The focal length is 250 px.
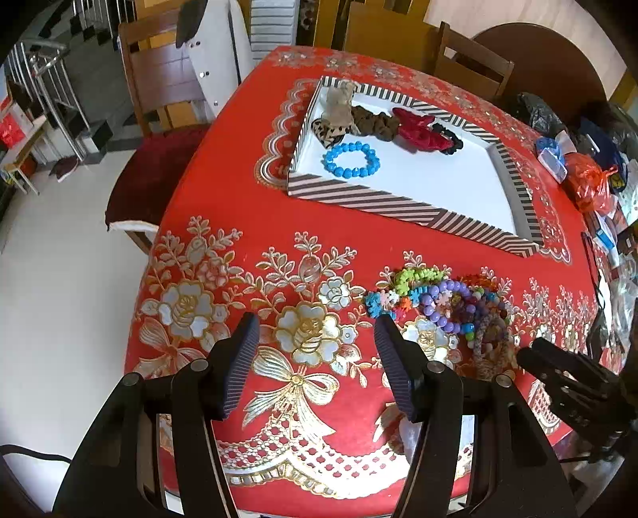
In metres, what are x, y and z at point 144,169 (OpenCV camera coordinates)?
(-0.556, -0.295, 0.616)

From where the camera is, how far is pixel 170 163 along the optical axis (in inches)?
25.07

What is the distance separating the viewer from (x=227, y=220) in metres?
0.216

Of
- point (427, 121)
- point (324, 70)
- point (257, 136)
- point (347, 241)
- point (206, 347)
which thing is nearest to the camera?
point (206, 347)

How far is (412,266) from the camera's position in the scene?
22.0 centimetres

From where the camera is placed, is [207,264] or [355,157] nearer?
[207,264]

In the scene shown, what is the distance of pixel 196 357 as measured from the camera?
0.165 metres

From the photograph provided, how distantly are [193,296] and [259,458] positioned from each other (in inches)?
5.59

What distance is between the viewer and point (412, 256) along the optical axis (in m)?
0.224

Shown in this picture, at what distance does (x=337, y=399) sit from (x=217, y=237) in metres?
0.171

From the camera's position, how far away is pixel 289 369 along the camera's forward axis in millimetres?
172

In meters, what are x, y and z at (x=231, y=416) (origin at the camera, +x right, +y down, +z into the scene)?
(-0.064, 0.118, 0.150)

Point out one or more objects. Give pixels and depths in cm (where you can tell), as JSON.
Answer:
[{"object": "blue bracelet", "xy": [351, 159]}, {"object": "striped tray", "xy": [398, 203], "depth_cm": 21.1}]

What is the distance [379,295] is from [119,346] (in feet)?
3.714

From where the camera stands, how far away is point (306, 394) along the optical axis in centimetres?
16.5

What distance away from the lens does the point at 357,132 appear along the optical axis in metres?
0.246

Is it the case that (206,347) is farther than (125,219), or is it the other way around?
(125,219)

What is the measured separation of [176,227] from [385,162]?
0.242 meters
